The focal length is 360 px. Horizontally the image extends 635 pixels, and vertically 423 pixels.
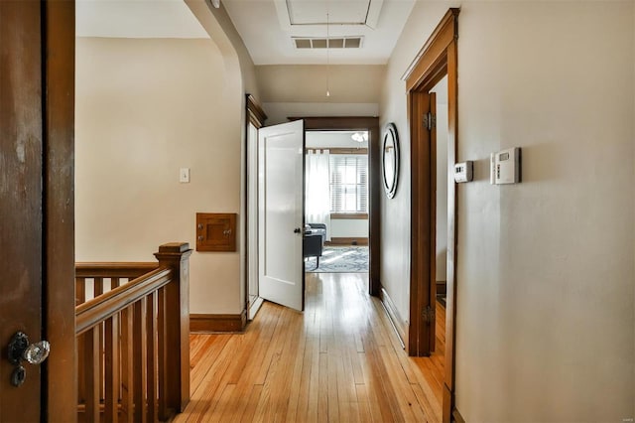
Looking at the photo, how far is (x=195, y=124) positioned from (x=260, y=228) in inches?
53.0

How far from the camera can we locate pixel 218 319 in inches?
124

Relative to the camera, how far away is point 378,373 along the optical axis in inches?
93.4

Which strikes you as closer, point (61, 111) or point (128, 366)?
point (61, 111)

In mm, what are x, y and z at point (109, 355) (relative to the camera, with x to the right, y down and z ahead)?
(-828, 575, 1428)

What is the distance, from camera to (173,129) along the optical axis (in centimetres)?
312

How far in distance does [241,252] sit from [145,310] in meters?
1.53

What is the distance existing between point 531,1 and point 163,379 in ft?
7.43

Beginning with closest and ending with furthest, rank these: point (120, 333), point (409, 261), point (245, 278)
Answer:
point (120, 333), point (409, 261), point (245, 278)

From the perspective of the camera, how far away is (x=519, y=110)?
1.18 m

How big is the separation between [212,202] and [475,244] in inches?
89.4

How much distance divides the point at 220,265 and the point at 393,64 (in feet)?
7.92

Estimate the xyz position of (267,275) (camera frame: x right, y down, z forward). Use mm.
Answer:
(-561, 717, 4016)

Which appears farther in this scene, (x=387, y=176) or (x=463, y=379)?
(x=387, y=176)

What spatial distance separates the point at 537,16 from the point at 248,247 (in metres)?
2.92

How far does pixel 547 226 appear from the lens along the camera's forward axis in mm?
1029

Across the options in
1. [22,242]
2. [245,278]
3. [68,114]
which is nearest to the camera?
[22,242]

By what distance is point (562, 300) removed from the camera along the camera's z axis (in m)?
0.97

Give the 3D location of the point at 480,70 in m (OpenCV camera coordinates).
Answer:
(0.67, -0.58, 1.48)

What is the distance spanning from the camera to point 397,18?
2740mm

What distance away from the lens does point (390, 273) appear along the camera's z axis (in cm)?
357

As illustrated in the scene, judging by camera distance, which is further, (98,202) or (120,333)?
(98,202)

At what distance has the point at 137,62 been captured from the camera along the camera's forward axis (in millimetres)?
3100
